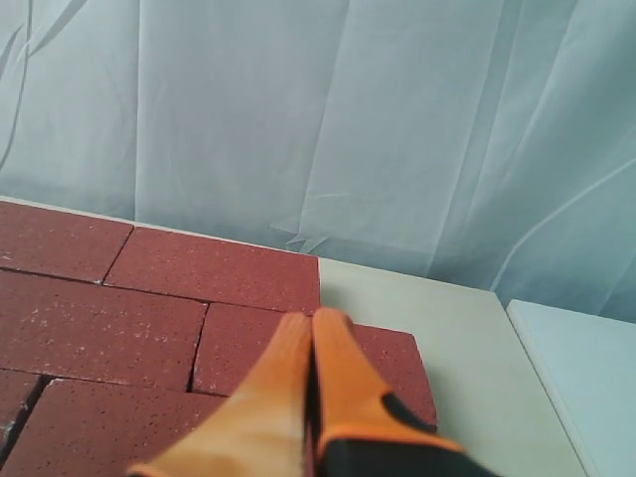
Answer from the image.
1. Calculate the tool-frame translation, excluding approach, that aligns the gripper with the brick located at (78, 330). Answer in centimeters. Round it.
The gripper should go 22 cm left and 19 cm down.
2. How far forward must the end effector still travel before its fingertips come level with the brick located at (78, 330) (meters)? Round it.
0.30 m more.
